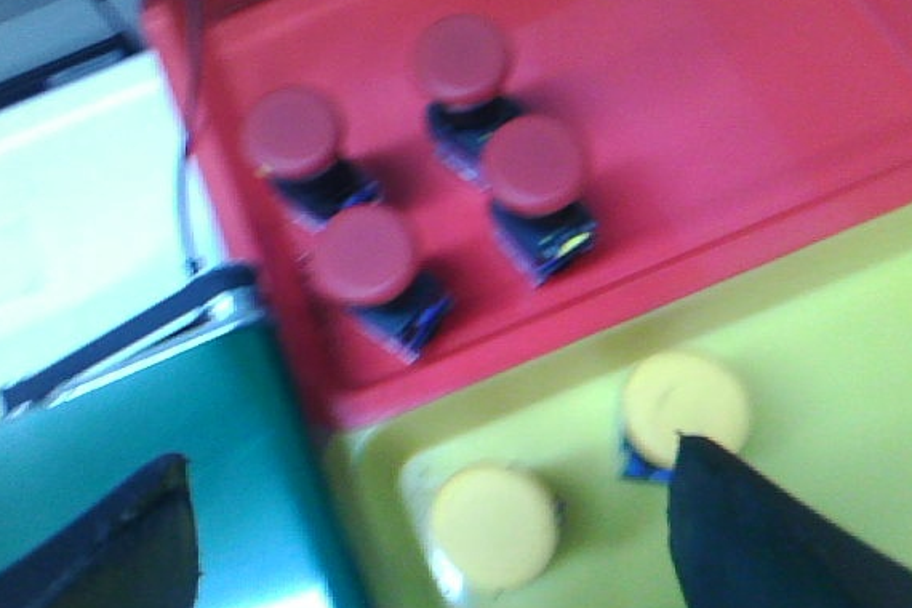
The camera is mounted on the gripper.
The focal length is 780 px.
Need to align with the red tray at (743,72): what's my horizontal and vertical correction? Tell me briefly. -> Just 5.6 inches right and 1.5 inches up.
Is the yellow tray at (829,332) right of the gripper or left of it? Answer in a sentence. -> I'm going with right.
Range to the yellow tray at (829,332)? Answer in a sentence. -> The camera is 12.3 inches from the yellow tray at (829,332).
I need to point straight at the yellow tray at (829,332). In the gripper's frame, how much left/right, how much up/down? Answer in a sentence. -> To line the gripper up with the yellow tray at (829,332) in its own frame, it should move 6.2 inches right and 2.1 inches down.
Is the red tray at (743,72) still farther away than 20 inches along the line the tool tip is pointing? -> no
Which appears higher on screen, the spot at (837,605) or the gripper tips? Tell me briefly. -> The gripper tips are higher in the picture.
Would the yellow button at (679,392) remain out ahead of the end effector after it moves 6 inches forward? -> no
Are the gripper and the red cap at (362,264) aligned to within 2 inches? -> yes
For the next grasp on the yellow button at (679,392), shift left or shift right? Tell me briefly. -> Right, as far as I can tell.
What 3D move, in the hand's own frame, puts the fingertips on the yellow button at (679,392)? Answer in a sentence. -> The hand-frame displacement from the fingertips to the yellow button at (679,392) is 3.0 inches right, 1.7 inches down and 4.5 inches forward.
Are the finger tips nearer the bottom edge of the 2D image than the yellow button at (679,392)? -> Yes.
